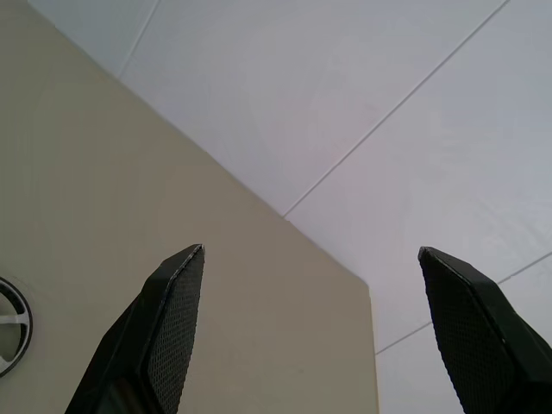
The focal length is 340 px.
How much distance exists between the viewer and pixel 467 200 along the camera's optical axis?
0.607 meters

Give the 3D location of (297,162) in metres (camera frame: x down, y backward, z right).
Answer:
(-0.081, -0.643, 0.050)

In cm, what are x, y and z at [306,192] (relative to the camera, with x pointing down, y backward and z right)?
(-2.5, -66.6, 6.9)

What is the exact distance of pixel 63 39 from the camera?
0.595m

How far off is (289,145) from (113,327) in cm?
58.0

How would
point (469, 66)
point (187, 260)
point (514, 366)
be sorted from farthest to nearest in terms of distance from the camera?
point (469, 66) → point (187, 260) → point (514, 366)

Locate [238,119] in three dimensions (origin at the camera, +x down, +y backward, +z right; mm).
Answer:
(-156, -618, -60)

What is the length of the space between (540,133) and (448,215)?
0.628 ft

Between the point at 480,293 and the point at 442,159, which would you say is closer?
the point at 480,293

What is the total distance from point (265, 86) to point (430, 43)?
0.884 feet

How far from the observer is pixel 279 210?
2.268 ft

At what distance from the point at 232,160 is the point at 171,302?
1.936 feet

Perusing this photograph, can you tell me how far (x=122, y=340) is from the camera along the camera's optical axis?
67 millimetres

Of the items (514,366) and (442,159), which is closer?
(514,366)

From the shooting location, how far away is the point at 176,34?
1.846ft

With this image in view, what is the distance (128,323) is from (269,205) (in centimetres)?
65.1

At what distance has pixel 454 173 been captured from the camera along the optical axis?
1.942ft

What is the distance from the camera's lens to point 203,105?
2.008 ft

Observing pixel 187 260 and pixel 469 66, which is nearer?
pixel 187 260

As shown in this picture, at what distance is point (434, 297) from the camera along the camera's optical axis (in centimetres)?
9.6

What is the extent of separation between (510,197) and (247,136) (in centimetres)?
48.0

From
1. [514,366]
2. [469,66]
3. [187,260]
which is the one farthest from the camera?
[469,66]

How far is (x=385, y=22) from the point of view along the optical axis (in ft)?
1.698
